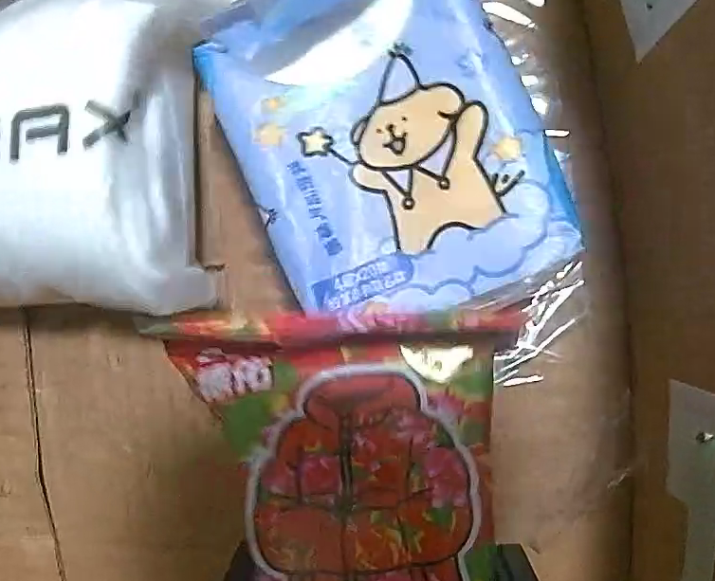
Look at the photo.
(1) Guess how far the spot at column 27, row 185 is from the lens.
a: 13.4cm
b: 22.7cm
c: 38.5cm
d: 65.4cm
Solution: a
(2) How far off is the spot at column 611, row 507 from the spot at column 459, row 195?
a: 5.0cm
b: 10.4cm
Solution: b
(3) depth of the spot at column 611, row 507
a: 15.6cm
b: 9.5cm
Solution: a
